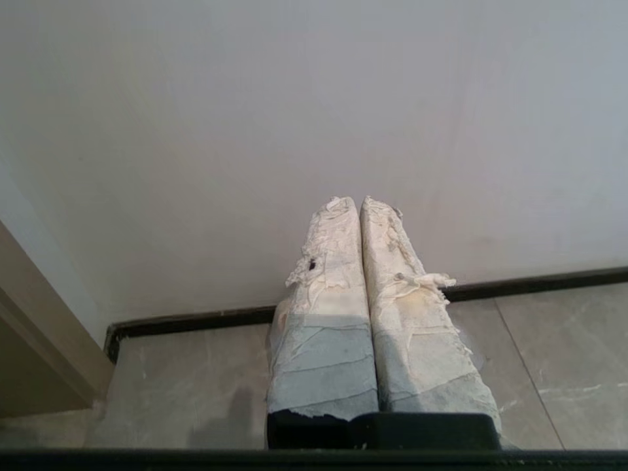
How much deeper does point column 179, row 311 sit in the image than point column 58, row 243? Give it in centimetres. 16 centimeters
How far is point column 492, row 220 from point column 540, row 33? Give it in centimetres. 33 centimeters
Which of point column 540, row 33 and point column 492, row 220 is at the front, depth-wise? Point column 540, row 33
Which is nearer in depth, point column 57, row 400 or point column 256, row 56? Point column 256, row 56
